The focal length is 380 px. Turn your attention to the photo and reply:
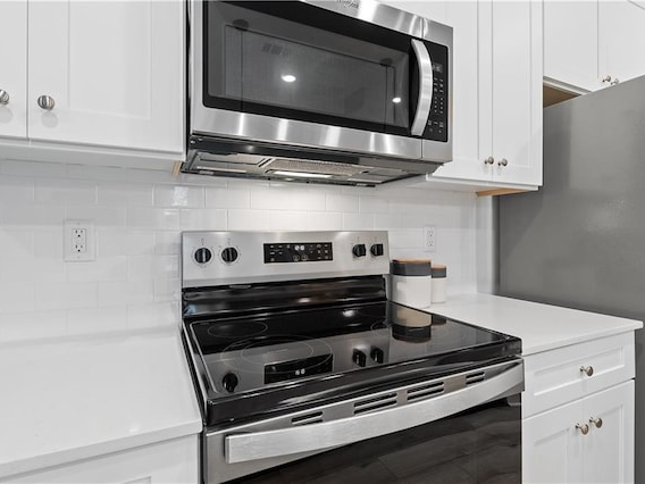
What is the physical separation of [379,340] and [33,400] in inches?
32.6

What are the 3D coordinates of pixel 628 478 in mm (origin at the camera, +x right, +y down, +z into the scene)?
(1099, 851, 1398)

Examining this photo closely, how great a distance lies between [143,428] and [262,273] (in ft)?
2.45

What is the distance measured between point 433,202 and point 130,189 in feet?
4.28

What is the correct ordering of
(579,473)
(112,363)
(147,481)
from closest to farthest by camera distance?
(147,481) < (112,363) < (579,473)

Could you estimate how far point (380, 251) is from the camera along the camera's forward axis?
162 cm

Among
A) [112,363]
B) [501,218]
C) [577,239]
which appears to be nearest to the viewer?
[112,363]

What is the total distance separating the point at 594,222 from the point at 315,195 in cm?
114

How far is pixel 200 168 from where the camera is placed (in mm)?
1250

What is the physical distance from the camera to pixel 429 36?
1.25 metres

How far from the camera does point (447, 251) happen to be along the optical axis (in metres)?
1.89

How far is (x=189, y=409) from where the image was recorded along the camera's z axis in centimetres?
73

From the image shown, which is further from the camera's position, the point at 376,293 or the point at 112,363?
the point at 376,293

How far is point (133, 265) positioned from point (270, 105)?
2.25ft

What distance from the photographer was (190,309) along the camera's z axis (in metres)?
1.27

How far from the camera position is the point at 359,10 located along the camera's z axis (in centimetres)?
112

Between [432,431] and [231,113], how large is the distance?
916 mm

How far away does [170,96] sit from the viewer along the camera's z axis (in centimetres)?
97

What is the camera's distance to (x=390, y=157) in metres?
1.20

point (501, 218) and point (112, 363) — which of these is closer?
point (112, 363)

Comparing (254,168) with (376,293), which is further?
(376,293)

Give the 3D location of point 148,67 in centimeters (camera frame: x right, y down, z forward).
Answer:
(-44, -44, 96)

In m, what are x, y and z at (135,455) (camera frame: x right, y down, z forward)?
(-0.33, 0.38, 0.67)
